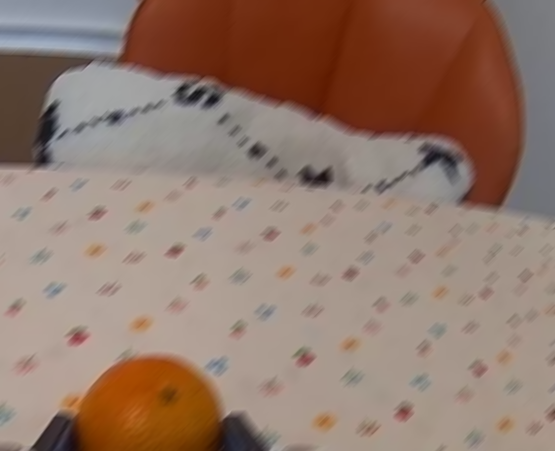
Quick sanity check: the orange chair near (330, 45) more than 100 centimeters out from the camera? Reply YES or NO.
NO

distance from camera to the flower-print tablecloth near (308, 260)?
27.8 centimeters

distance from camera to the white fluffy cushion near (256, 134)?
57.8 centimeters

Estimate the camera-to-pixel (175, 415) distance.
13.1 centimeters

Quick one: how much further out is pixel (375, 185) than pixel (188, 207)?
29.9 centimeters

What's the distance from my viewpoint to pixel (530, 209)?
128.2 centimeters

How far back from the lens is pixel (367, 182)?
59.0 centimeters

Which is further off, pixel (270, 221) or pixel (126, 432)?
pixel (270, 221)

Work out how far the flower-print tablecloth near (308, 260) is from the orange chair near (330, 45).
46.6 centimeters

